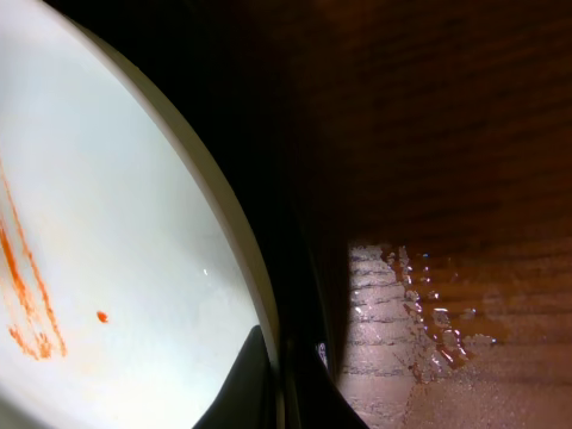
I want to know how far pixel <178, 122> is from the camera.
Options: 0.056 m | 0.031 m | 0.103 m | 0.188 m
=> 0.103 m
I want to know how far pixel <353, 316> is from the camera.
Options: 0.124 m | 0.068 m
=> 0.124 m
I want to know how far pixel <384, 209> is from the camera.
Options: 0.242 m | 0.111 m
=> 0.111 m
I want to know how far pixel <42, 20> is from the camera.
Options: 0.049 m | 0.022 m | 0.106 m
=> 0.106 m
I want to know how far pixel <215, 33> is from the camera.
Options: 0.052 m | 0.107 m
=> 0.107 m
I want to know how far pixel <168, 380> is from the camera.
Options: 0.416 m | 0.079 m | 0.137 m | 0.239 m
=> 0.137 m
